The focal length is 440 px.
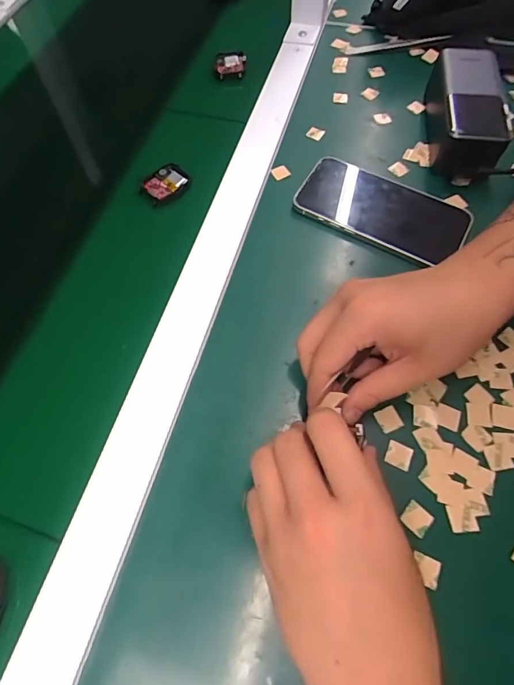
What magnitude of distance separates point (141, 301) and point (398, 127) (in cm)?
35.3

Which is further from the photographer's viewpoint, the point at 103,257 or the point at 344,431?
the point at 103,257

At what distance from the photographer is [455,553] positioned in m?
0.298

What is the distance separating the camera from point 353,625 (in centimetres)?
22.6

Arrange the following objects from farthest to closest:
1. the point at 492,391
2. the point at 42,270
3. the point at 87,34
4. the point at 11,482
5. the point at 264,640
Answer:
1. the point at 42,270
2. the point at 87,34
3. the point at 11,482
4. the point at 492,391
5. the point at 264,640

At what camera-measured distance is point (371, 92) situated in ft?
1.526

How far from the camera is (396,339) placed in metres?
0.274

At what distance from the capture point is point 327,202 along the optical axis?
39.6 cm

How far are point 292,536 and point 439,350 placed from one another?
0.137 metres

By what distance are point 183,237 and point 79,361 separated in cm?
19.4

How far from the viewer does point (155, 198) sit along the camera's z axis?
407mm

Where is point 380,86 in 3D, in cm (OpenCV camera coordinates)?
(14.0, -29.1, 47.2)

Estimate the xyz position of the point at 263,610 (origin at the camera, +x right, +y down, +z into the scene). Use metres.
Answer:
(0.002, 0.151, 0.286)

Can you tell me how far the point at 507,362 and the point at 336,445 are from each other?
177mm

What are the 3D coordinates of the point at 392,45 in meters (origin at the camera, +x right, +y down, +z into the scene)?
(0.163, -0.358, 0.494)

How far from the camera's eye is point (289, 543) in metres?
0.239

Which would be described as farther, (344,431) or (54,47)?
(54,47)

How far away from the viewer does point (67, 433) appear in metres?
0.513

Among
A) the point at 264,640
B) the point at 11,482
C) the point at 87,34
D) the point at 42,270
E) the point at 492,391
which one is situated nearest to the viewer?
the point at 264,640

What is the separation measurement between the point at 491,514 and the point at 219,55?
525mm

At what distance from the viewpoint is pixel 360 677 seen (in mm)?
223

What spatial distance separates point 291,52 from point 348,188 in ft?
0.786

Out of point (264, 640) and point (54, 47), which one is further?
point (54, 47)
